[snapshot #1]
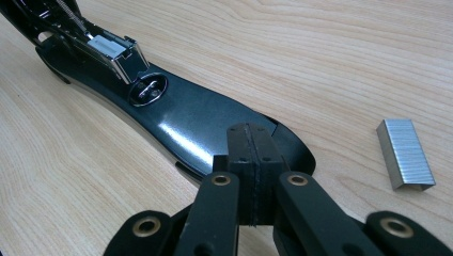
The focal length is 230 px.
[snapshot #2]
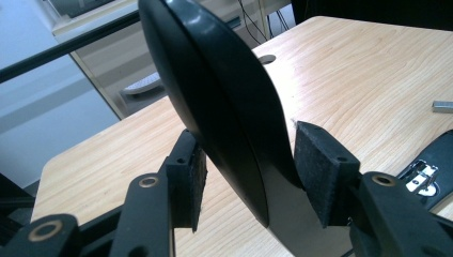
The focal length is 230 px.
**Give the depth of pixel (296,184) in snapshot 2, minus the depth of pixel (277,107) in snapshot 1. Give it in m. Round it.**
-0.06 m.

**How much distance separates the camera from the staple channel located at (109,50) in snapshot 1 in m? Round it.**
0.13 m.

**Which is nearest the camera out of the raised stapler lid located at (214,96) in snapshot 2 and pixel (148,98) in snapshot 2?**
The raised stapler lid located at (214,96) in snapshot 2.

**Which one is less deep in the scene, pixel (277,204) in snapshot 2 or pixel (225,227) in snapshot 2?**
Pixel (277,204) in snapshot 2.

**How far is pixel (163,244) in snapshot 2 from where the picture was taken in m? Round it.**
0.05 m.

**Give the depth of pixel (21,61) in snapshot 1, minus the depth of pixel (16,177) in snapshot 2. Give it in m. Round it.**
-1.08 m.

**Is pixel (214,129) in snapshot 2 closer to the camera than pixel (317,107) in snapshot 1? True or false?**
True.

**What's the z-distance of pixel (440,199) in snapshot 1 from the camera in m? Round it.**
0.10 m.

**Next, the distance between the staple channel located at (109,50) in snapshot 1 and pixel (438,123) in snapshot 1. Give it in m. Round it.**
0.18 m.

